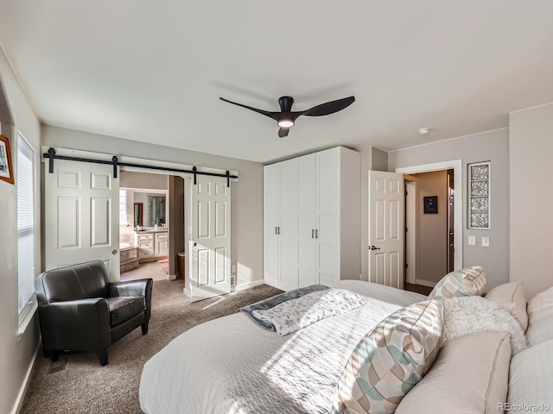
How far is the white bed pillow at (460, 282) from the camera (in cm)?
173.7
